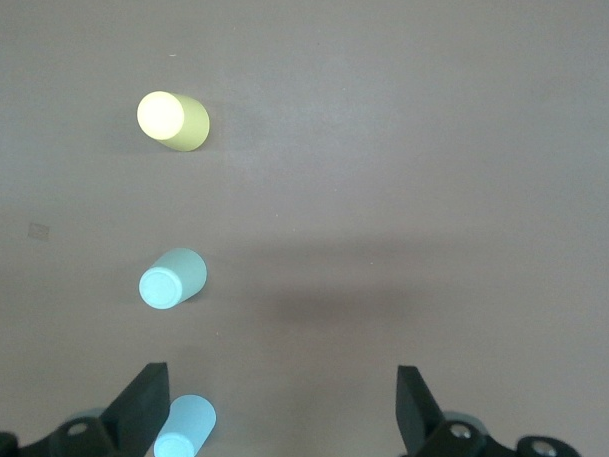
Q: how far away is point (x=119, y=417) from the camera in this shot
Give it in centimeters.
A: about 11.5 centimeters
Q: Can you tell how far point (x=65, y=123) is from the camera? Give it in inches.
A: about 21.7 inches
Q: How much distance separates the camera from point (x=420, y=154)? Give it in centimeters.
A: about 54.3 centimeters
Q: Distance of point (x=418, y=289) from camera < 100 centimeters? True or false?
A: true
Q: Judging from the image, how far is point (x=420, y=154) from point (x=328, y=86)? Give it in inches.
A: about 6.3 inches
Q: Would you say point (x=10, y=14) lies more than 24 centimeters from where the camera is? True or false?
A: true
